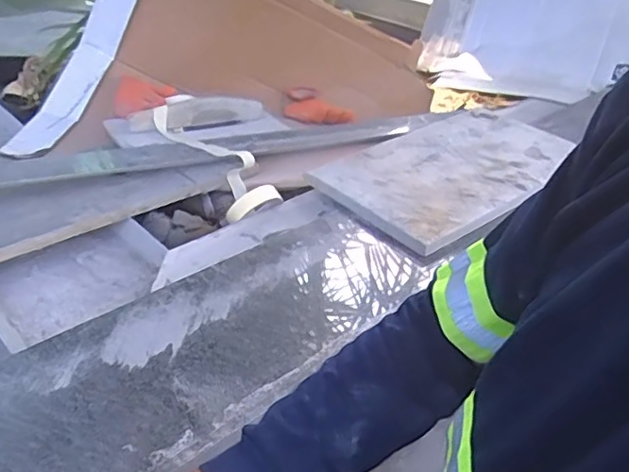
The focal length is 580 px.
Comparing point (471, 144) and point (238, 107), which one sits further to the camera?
point (238, 107)

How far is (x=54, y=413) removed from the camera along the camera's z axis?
537 millimetres

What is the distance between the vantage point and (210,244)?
79.6cm

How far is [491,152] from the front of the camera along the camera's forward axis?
0.93 meters

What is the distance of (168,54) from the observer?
128.3 cm

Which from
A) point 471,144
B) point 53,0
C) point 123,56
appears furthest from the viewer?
point 53,0

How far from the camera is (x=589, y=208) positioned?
27.6 cm

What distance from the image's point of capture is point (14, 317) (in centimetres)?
71.1

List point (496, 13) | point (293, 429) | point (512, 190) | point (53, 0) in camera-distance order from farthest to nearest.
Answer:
point (53, 0)
point (496, 13)
point (512, 190)
point (293, 429)

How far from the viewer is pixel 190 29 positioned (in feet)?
4.17

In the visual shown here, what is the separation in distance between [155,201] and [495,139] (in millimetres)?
559

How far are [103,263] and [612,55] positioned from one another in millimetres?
1107

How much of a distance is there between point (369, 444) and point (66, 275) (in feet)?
1.75

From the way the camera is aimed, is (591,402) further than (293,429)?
No

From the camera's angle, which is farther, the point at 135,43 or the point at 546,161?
the point at 135,43

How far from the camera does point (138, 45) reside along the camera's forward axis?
1.21 m

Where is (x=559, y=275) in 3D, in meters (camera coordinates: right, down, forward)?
(0.121, 0.019, 0.286)

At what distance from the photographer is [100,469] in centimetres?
49.1

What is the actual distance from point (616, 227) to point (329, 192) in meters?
0.61

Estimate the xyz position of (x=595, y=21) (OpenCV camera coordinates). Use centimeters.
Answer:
(60.9, -46.6, 125.9)

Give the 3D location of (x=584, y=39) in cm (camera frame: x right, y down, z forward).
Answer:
(59.0, -43.1, 127.1)

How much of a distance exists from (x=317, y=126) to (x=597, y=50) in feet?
2.12
